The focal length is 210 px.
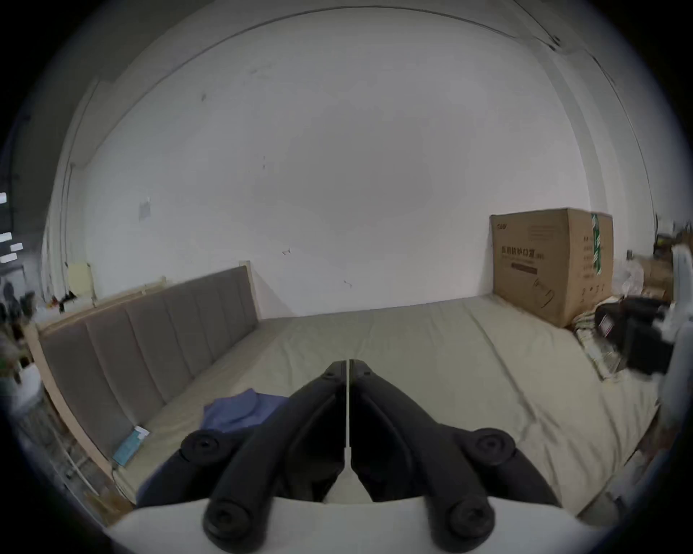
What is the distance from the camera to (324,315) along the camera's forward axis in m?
1.17

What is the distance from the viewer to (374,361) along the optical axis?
2.103ft

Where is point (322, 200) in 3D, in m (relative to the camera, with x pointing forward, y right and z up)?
(1.078, -0.132, 0.430)

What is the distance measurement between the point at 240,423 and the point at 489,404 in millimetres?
616

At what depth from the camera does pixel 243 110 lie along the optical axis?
0.97m

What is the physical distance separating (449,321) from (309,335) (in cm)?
64.5

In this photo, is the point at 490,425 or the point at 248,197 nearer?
the point at 490,425

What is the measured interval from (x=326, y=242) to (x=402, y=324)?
1.945ft

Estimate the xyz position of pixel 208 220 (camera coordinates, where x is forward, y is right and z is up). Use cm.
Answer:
(113.4, -92.1, 38.4)

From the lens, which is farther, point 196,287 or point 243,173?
point 243,173

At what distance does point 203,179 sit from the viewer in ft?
3.55

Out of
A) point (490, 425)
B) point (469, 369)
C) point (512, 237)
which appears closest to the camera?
point (490, 425)

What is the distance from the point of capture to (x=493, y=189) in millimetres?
983

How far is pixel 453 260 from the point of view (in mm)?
1095

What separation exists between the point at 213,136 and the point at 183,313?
1246mm

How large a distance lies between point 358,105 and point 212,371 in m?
1.55

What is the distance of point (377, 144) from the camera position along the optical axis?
995mm

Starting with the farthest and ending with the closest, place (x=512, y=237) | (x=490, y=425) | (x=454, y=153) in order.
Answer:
(x=454, y=153) → (x=512, y=237) → (x=490, y=425)

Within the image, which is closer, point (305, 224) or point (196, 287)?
point (196, 287)

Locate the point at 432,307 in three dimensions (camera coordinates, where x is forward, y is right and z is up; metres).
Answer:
(1.056, 0.473, -0.162)

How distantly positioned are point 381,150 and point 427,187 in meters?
0.33

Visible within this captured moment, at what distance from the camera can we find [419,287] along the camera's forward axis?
1.14m

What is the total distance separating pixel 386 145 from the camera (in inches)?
39.10
